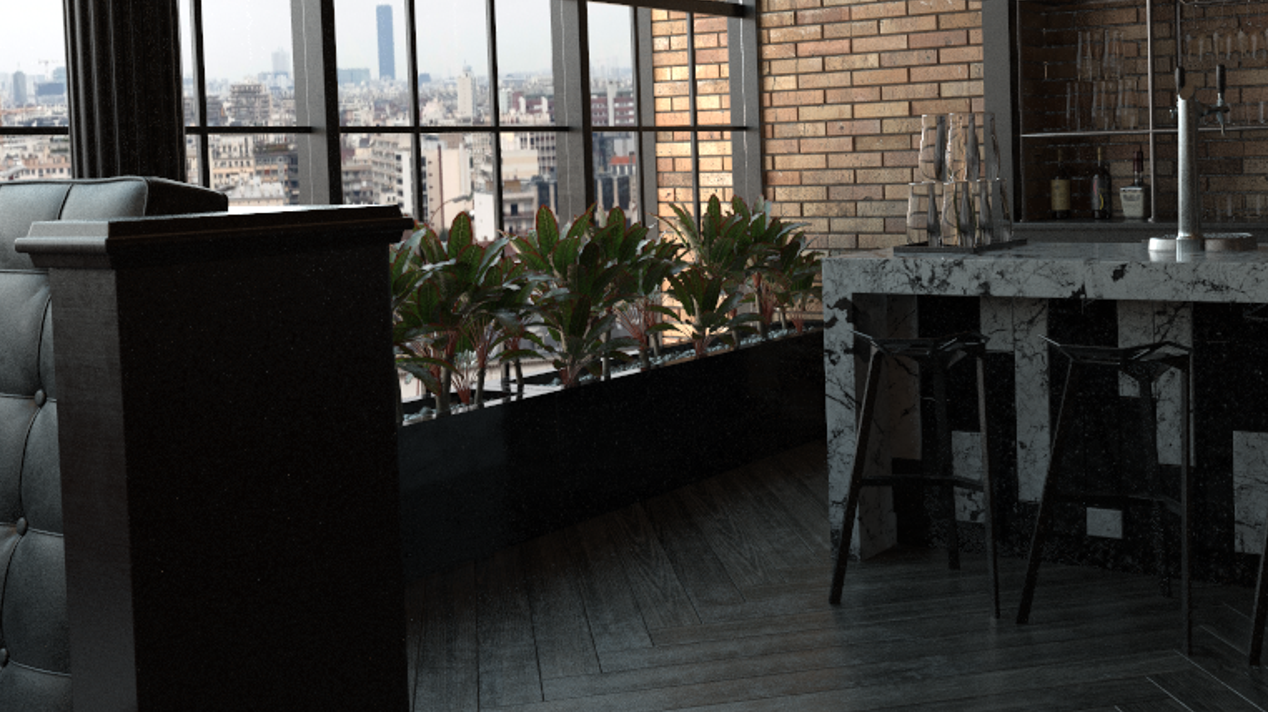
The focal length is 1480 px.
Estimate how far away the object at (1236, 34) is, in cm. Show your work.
Endpoints: (1236, 13), (1238, 67)
Real size ≈ 21.7 cm
Apparent size = √((1238 - 1236)² + (67 - 13)²) = 54 px
Distance from the camera = focal length · real size / apparent size = 1480 · 21.7 / 54 = 594.7 cm
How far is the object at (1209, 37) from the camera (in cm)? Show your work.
Endpoints: (1207, 6), (1209, 68)
Real size ≈ 25.1 cm
Apparent size = √((1209 - 1207)² + (68 - 6)²) = 62 px
Distance from the camera = focal length · real size / apparent size = 1480 · 25.1 / 62 = 599.2 cm
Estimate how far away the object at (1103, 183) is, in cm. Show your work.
Endpoints: (1100, 148), (1100, 219)
Real size ≈ 29.7 cm
Apparent size = 219 - 148 = 71 px
Distance from the camera = focal length · real size / apparent size = 1480 · 29.7 / 71 = 619.1 cm
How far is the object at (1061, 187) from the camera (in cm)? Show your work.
Endpoints: (1059, 147), (1059, 219)
Real size ≈ 30.5 cm
Apparent size = 219 - 147 = 72 px
Distance from the camera = focal length · real size / apparent size = 1480 · 30.5 / 72 = 626.9 cm
